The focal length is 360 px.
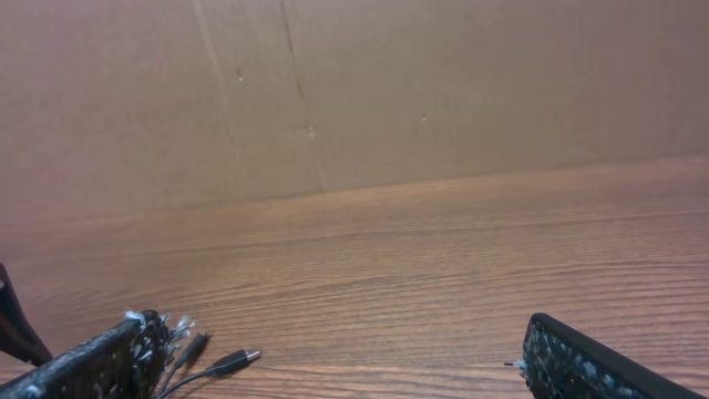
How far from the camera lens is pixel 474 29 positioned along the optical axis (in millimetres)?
520

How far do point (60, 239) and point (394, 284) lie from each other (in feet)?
2.208

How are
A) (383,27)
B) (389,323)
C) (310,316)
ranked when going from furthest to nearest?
(383,27), (310,316), (389,323)

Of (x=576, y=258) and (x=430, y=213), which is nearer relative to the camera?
(x=576, y=258)

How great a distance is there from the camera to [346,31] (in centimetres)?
54.7

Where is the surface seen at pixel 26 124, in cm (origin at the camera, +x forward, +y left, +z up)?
(69.6, 63.6, 14.3)

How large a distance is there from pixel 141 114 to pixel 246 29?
26.2 cm

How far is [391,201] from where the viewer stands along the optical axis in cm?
58.1

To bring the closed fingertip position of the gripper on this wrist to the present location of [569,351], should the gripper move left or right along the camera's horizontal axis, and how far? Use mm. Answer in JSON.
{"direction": "right", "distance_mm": 48}

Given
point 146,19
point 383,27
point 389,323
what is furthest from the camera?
point 146,19

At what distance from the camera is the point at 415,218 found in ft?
1.689

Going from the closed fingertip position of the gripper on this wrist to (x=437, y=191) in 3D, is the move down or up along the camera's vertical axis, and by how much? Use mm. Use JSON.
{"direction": "up", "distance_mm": 45}

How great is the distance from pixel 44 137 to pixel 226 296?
0.583 meters

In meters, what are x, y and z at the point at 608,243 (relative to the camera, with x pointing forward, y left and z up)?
(0.392, -0.283, -0.050)

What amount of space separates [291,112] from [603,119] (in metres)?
0.492

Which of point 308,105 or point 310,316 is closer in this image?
point 310,316

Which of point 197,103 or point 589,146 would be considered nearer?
point 589,146

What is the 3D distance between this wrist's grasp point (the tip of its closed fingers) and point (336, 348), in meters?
0.256

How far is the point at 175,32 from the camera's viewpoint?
1.915 ft

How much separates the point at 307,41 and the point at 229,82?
152mm

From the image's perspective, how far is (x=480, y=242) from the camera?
1.433 feet

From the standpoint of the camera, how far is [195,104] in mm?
630

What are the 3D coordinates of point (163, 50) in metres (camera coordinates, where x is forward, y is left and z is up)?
(0.598, 0.315, 0.247)

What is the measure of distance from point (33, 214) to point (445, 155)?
0.892 m

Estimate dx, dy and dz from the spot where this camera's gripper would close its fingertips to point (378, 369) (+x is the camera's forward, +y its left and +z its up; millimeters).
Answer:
(205, -23, -109)

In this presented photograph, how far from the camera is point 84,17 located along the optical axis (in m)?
0.595

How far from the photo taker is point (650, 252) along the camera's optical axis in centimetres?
36.8
